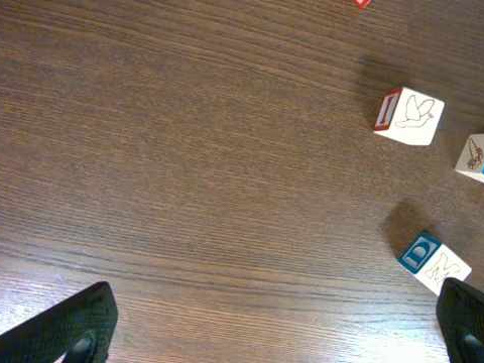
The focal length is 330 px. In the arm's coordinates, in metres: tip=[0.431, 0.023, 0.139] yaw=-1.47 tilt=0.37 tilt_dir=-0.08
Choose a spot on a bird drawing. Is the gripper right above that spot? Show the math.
Bird drawing: at (417, 111)
Where the gripper would land: (263, 210)
Error right in the picture ≈ 0.098 m
Error up in the picture ≈ 0.069 m
Picture right, in the arm's axes = (cos(yaw), sin(yaw)) = (cos(-1.47), sin(-1.47)) = (0.101, -0.995)
Picture up, in the arm's axes = (-sin(yaw), cos(yaw)) = (0.995, 0.101)
Move = error right × picture right + error up × picture up = 0.098 × (0.101, -0.995) + 0.069 × (0.995, 0.101) = (0.079, -0.091) m
Target = tip + move = (0.431, 0.023) + (0.079, -0.091) = (0.510, -0.068) m
Distance to move = √(0.079² + (-0.091)²) = 0.121 m
Lined up (within 0.02 m)? 0.121 ≥ 0.02, so no
